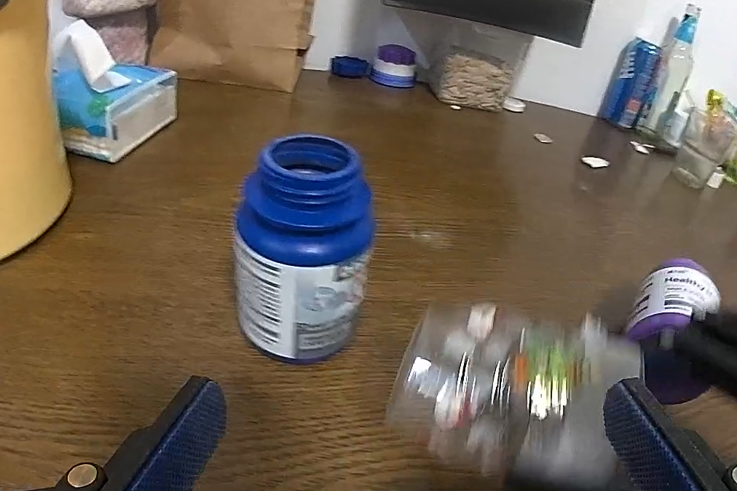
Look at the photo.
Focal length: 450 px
Operator: Is a purple bottle in the frame? True or false?
Robot: True
Operator: Point to any cup. Not visible? Then just say unknown.
Robot: (512, 392)
Operator: Find the open blue bottle. Give the pixel, then the depth in cm. Not visible? Then just say unknown.
Robot: (304, 253), 17.1 centimeters
